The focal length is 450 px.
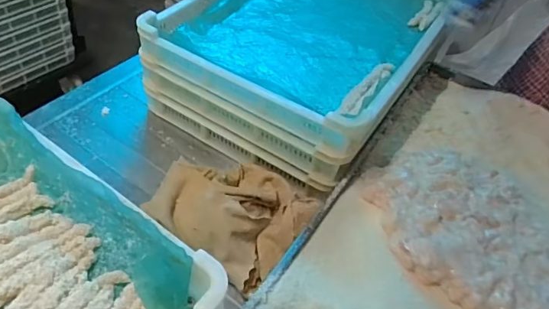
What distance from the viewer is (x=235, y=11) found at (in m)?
0.856

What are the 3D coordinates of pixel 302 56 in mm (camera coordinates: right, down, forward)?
(46, -167, 776)

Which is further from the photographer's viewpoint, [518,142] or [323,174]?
[518,142]

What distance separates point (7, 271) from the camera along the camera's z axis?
0.418 metres

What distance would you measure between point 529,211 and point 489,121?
8.06 inches

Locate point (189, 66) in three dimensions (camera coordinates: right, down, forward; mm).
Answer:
(-132, -137, 685)

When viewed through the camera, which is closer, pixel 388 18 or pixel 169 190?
pixel 169 190

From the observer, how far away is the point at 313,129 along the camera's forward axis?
62.1 centimetres

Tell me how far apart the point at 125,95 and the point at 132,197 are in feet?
0.820

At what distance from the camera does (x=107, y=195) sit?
1.501ft

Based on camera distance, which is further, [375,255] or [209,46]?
[209,46]

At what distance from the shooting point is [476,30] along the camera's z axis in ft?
6.205

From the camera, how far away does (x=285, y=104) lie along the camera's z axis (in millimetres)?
638

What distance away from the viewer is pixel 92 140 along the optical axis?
756 millimetres

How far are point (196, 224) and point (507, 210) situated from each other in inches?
16.22

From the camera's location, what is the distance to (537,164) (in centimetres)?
72.2

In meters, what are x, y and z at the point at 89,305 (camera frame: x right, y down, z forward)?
(-0.171, 0.139, 0.412)

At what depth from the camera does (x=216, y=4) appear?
831 millimetres

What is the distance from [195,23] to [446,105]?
47.1 centimetres

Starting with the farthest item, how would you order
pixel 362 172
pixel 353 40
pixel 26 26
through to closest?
pixel 26 26, pixel 353 40, pixel 362 172

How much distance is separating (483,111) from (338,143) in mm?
351

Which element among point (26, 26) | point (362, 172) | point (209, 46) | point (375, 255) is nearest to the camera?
point (375, 255)

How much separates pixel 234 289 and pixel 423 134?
39.8 centimetres
